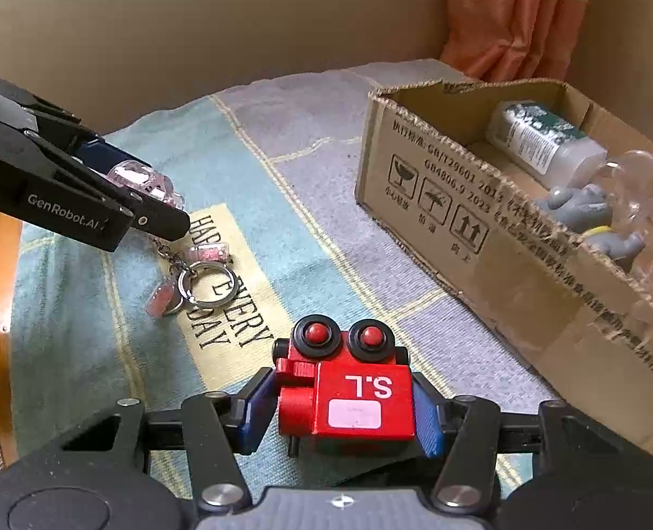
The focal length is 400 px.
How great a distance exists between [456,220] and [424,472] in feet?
0.392

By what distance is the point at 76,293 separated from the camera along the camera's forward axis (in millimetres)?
197

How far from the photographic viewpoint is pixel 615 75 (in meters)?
0.629

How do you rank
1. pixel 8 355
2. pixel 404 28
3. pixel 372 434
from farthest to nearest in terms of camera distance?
1. pixel 404 28
2. pixel 8 355
3. pixel 372 434

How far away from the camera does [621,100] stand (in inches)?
25.30

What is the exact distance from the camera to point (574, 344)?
0.503 ft

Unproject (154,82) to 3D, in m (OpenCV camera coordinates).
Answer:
(-0.249, -0.265, 0.499)

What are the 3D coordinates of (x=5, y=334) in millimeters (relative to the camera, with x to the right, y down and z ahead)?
(-186, 37, 174)

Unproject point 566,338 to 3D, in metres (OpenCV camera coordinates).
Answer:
(0.108, 0.032, 0.156)

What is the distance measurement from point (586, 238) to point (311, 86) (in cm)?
28.7

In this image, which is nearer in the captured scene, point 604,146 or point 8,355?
point 8,355

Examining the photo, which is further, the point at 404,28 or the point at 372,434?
the point at 404,28

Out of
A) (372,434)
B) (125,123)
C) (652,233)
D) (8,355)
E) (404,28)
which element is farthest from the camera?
(404,28)

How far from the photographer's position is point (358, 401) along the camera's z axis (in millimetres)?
120

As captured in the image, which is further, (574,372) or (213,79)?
(213,79)

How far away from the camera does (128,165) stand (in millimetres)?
216

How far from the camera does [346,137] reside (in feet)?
1.021

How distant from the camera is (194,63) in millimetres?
513

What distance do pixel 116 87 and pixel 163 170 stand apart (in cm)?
31.8

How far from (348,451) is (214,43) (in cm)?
57.0

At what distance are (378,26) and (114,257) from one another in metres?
0.611

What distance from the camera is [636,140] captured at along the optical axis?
270mm

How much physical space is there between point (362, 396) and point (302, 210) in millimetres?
155
